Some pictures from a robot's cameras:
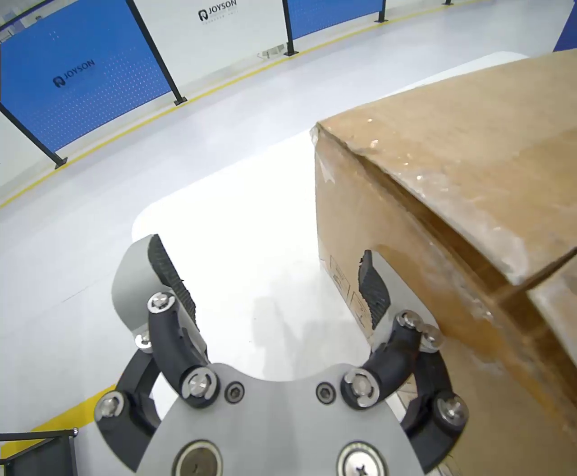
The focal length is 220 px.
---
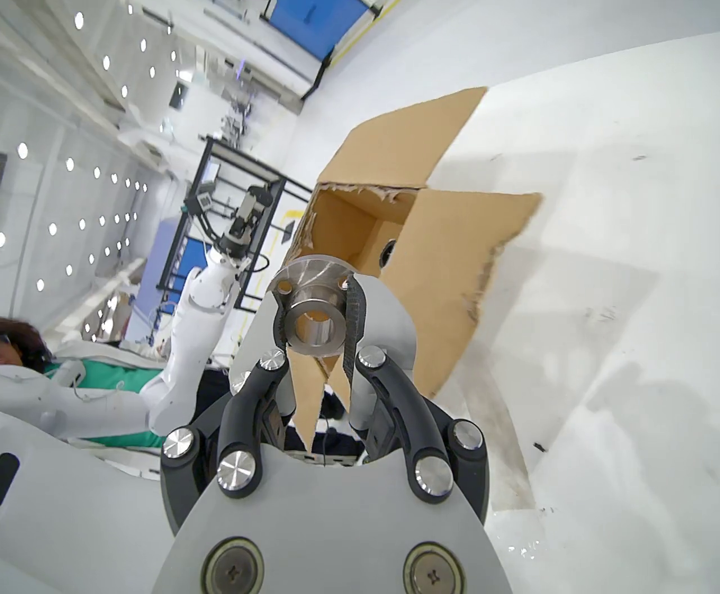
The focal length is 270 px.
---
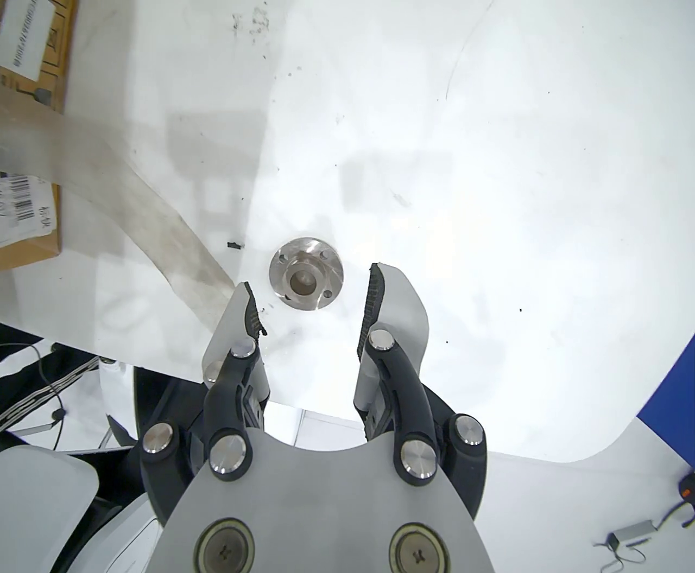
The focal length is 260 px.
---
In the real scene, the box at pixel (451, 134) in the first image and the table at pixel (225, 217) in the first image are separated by 0.28 meters, point to point.
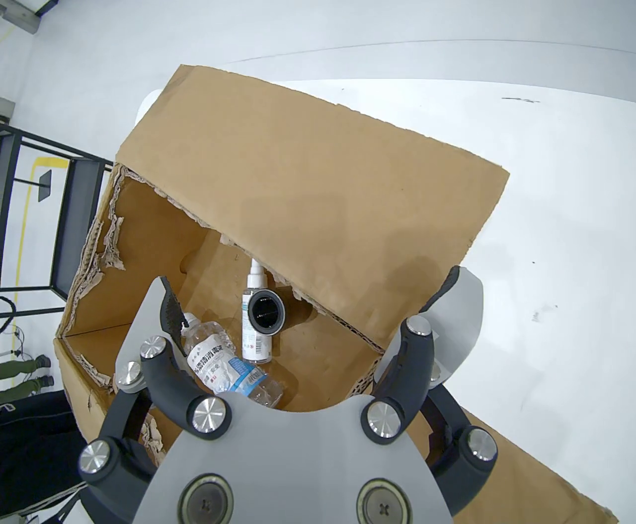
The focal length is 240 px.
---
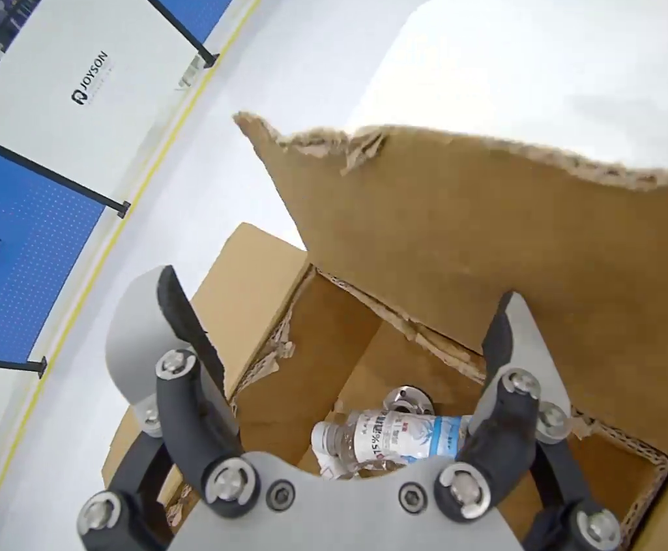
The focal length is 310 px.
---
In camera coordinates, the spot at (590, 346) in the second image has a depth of 0.24 meters.
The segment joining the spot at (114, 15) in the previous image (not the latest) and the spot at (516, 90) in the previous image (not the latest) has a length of 2.89 meters.
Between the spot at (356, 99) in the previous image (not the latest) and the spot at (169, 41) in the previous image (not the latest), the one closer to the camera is the spot at (356, 99) in the previous image (not the latest).
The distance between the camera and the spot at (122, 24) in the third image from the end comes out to 0.15 meters.
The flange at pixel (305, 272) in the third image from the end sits 0.19 meters from the camera.
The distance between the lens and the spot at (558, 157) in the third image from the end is 0.16 meters.
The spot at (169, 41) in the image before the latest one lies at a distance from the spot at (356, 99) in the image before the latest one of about 1.87 meters.
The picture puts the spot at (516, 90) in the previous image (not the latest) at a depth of 0.23 meters.
